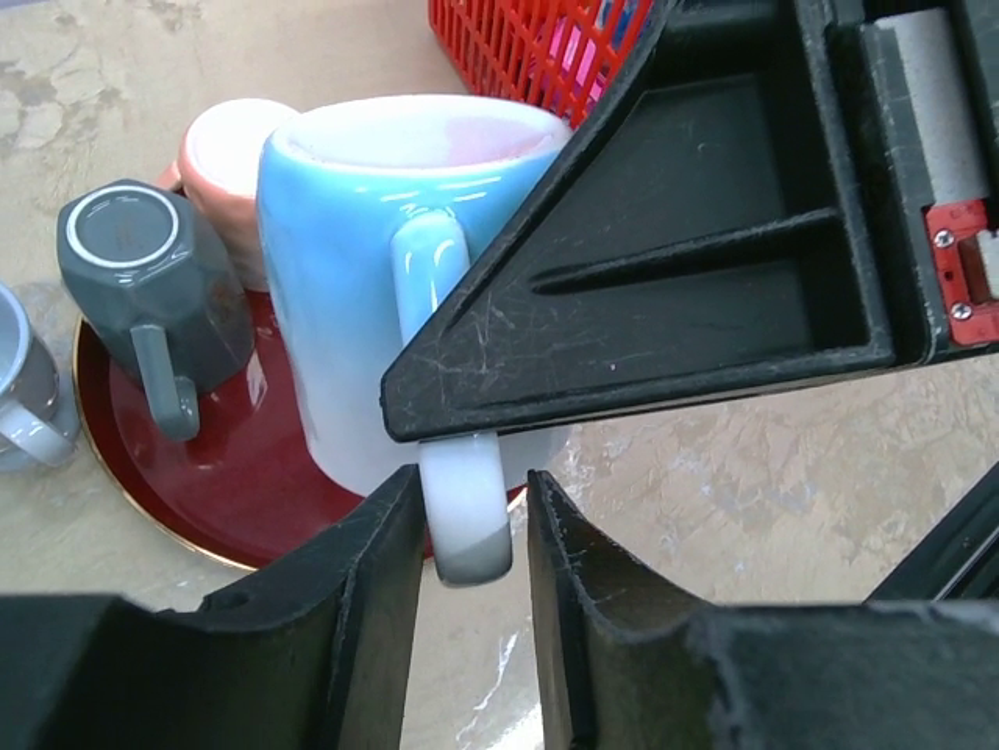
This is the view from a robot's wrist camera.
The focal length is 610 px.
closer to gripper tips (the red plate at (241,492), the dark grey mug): The dark grey mug.
